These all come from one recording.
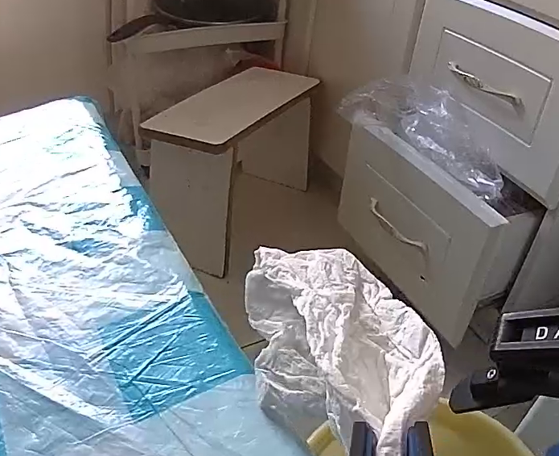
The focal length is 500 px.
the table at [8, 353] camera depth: 0.195 m
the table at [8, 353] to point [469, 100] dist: 0.629 m
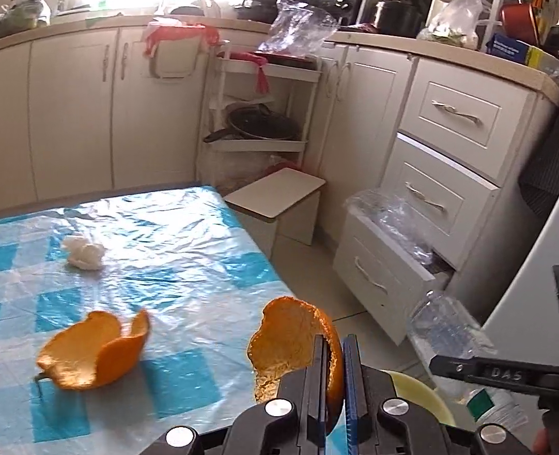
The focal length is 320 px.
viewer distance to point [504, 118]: 0.482 m
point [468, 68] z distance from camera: 0.542 m
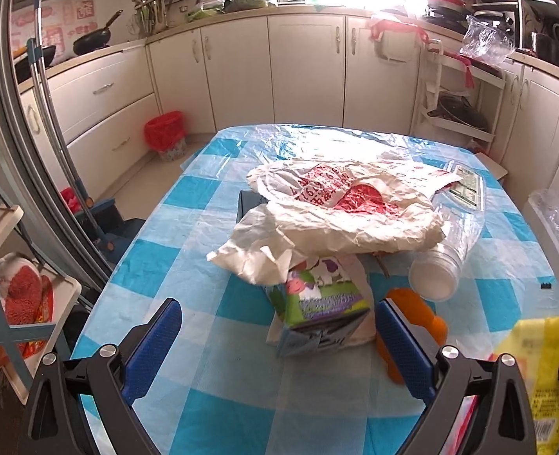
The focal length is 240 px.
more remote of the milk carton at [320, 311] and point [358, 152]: point [358, 152]
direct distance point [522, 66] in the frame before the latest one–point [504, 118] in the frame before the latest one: 0.120 m
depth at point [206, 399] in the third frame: 0.114 m
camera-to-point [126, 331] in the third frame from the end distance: 0.206 m
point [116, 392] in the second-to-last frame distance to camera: 0.196 m
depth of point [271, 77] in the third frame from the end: 0.978 m
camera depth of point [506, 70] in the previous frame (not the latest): 0.449 m
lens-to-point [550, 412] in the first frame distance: 0.426 m
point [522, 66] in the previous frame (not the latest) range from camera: 0.412 m
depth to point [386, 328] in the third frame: 0.094 m
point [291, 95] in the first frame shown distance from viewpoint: 0.893 m
